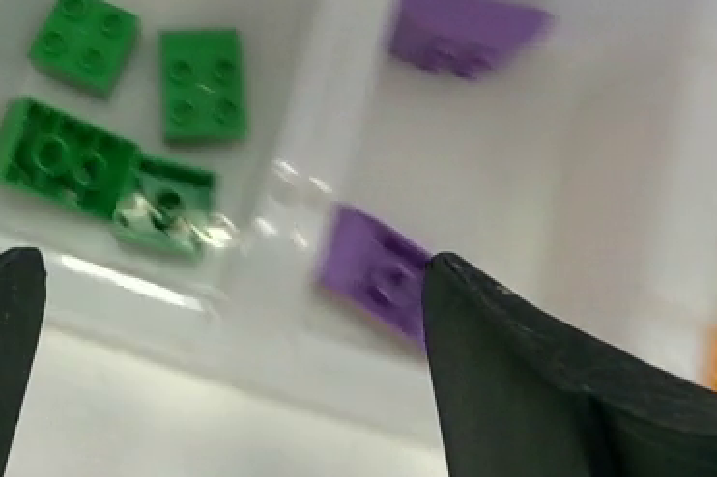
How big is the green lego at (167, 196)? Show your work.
Real size ≈ 3.2 cm
Edges: (154, 250), (177, 162)
Size in the image = sqrt((177 - 154)^2 + (250 - 162)^2) = 91 px
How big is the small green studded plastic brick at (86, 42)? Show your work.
Real size ≈ 3.3 cm
Edges: (46, 24), (126, 61)
Size in the image = sqrt((126 - 46)^2 + (61 - 24)^2) = 88 px
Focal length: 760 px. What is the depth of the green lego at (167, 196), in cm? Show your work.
Depth = focal length * real size / size in the image = 760 * 3.2 / 91 = 26.7 cm
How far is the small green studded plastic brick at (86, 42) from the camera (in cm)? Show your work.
Depth = focal length * real size / size in the image = 760 * 3.3 / 88 = 28.5 cm
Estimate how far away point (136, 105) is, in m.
0.293
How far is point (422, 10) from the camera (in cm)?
27.9
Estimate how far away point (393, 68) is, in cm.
30.8
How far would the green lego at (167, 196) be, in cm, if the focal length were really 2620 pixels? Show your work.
Depth = focal length * real size / size in the image = 2620 * 3.2 / 91 = 92.1 cm
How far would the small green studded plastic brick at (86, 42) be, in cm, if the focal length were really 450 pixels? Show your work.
Depth = focal length * real size / size in the image = 450 * 3.3 / 88 = 16.9 cm
